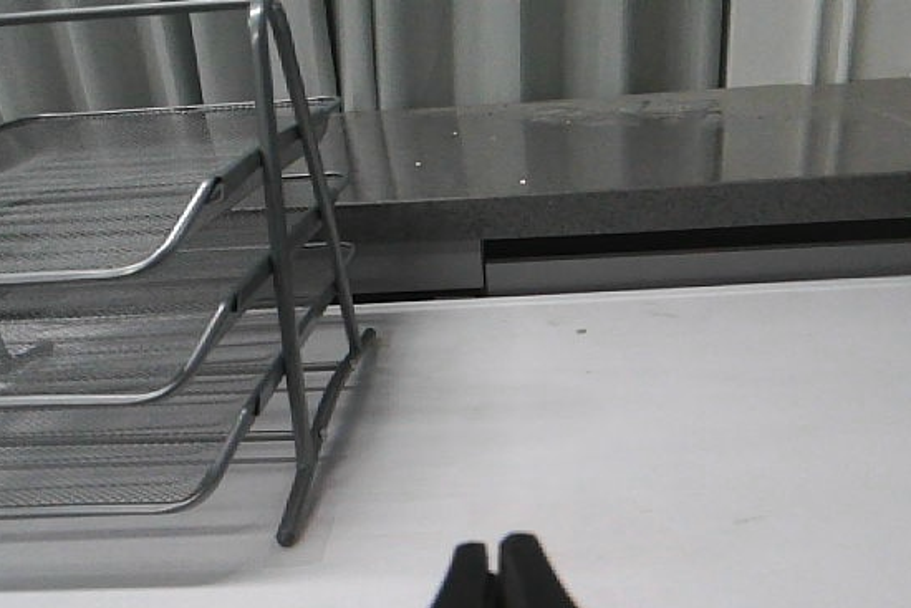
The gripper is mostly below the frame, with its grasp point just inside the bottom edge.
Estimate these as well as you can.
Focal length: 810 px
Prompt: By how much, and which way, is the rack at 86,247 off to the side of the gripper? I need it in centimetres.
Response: 20.0 centimetres left.

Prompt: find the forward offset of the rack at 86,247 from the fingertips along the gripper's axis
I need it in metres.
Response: Approx. 0.296 metres.

